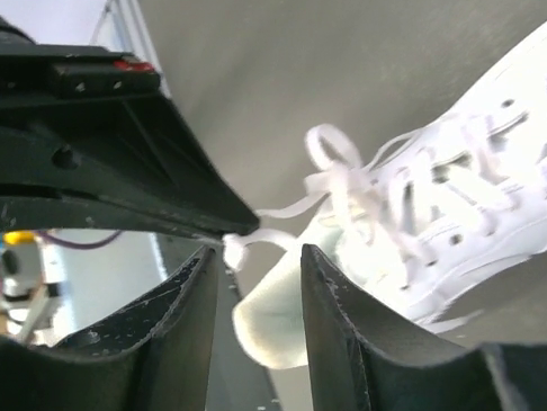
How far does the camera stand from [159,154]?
18.5 cm

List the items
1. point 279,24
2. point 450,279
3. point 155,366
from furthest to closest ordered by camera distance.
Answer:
point 279,24 > point 450,279 > point 155,366

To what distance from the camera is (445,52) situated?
278mm

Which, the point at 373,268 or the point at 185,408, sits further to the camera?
the point at 373,268

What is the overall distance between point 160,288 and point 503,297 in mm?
221

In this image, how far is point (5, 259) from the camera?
8.186 ft

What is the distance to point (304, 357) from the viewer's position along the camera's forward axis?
0.787 ft

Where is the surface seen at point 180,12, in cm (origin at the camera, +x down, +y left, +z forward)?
(-23.2, 11.2, 52.2)

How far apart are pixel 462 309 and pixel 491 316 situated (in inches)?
0.69

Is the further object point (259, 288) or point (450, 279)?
point (259, 288)

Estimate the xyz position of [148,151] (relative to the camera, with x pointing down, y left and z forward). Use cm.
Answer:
(-2.3, 5.3, 18.6)

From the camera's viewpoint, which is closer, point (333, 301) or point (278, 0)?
point (333, 301)

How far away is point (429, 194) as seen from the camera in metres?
0.18

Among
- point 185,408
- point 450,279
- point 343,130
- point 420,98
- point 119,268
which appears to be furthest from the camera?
point 119,268

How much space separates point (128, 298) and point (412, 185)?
521 millimetres

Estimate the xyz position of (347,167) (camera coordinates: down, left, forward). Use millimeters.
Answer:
(-18, -34, 203)

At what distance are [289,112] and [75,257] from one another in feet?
1.86

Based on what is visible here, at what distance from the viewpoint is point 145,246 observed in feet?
1.90

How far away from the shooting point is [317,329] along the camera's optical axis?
0.11m

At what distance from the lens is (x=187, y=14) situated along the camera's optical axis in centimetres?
50.9

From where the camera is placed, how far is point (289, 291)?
0.27 meters

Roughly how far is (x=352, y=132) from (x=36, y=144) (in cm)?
23.4
